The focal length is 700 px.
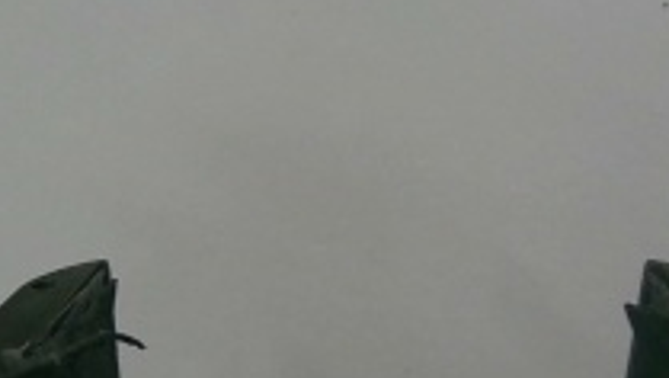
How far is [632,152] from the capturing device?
189mm

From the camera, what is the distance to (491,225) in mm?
168

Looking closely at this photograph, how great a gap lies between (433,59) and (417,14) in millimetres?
20

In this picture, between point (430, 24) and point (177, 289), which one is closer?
point (177, 289)

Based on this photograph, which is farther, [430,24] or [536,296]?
[430,24]

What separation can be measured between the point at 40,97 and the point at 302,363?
99mm

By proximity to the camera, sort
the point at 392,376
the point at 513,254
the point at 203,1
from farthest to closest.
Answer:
the point at 203,1
the point at 513,254
the point at 392,376

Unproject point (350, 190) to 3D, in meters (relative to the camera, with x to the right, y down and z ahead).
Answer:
(0.004, 0.001, 0.170)

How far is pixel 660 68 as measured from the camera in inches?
8.33

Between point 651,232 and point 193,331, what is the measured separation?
112 mm

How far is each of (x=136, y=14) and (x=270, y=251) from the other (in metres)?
0.09

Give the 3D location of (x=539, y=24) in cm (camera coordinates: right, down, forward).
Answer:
(6.2, -4.9, 21.9)

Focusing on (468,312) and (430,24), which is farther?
(430,24)

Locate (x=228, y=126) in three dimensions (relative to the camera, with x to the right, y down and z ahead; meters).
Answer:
(-0.027, -0.016, 0.179)

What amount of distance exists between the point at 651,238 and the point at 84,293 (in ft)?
0.45

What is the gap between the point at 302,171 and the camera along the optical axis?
17.3 centimetres

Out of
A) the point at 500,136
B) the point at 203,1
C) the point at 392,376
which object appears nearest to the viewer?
the point at 392,376

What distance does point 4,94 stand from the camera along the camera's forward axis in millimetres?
179

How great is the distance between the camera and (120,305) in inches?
5.68

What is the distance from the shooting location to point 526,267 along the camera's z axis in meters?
0.16

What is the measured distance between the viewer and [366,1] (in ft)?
0.71

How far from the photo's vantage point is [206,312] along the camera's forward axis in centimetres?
14.5
